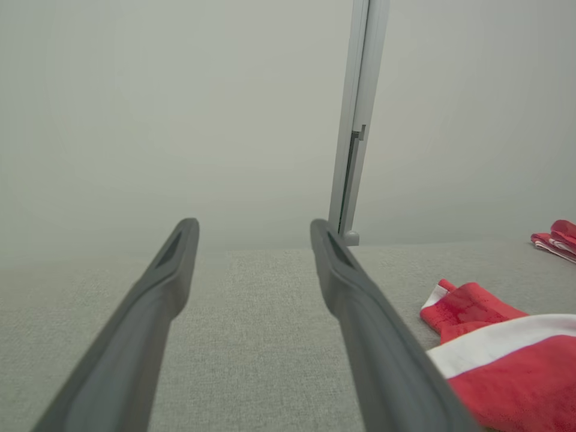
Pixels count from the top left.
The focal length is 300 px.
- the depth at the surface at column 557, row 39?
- 635 mm.
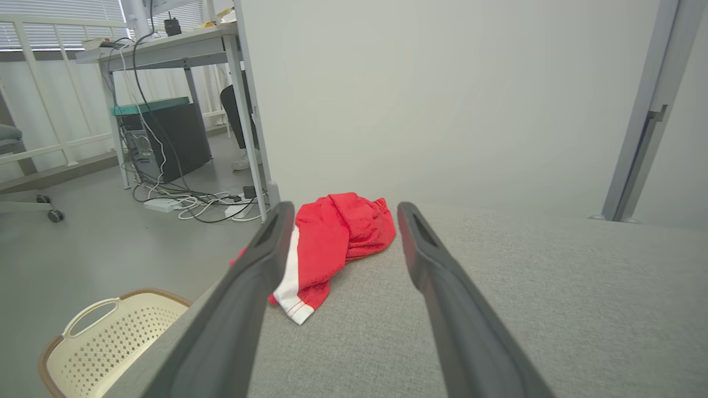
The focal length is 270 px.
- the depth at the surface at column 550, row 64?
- 566 mm.
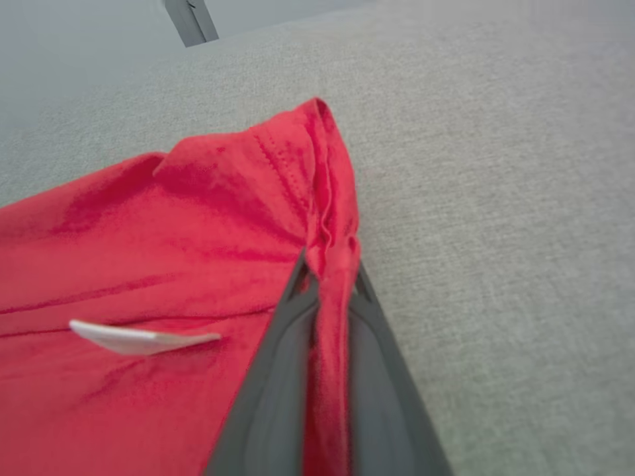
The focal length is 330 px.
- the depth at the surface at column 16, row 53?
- 552 mm.
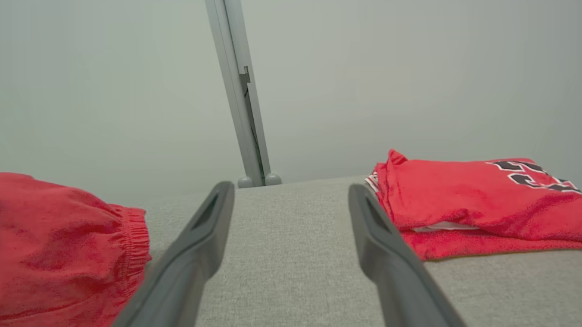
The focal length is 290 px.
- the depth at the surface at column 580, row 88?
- 595 mm.
